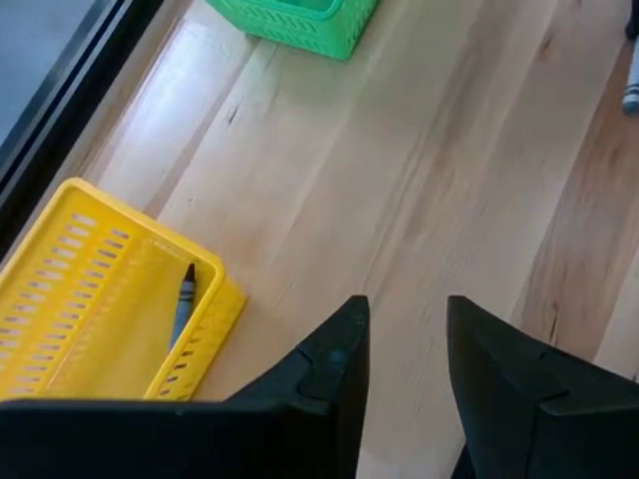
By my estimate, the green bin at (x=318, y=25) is 240 millimeters from the camera.
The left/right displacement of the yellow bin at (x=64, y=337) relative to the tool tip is 196 millimeters left.
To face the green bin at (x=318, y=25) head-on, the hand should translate 41 millimeters left and 88 millimeters up.
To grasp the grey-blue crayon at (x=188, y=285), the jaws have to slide left.
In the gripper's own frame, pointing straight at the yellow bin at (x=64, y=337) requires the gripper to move down.
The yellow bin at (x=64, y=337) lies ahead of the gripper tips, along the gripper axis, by 125 millimeters.
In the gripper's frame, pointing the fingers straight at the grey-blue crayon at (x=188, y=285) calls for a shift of 119 millimeters left and 54 millimeters down.
